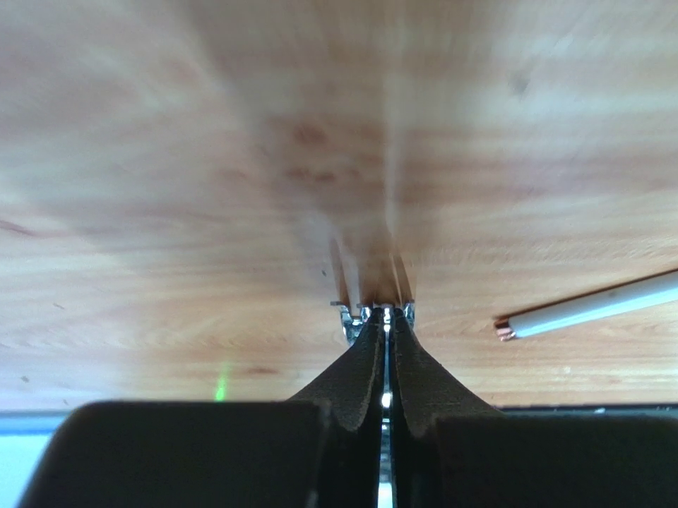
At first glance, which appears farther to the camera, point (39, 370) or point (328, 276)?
point (39, 370)

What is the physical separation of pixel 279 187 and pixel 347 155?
1.7 cm

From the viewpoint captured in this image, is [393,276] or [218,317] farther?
[218,317]

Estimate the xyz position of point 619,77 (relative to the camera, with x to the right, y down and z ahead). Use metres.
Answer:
(0.040, -0.025, 0.061)

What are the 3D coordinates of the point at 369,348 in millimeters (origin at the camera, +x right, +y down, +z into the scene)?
(7, 22, 104)

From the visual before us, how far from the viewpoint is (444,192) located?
0.292 ft

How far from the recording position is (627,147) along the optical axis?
73 millimetres

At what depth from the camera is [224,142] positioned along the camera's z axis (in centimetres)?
8.0

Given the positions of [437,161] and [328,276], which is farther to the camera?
[328,276]

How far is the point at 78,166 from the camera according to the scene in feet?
0.29

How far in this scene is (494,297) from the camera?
0.443 ft

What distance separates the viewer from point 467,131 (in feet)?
0.24

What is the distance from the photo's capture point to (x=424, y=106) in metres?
0.07

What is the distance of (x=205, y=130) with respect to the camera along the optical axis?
3.07 inches

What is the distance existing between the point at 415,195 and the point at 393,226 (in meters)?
0.01

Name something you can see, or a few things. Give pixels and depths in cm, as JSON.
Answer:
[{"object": "white-handled utensil", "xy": [674, 284], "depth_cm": 11.4}]
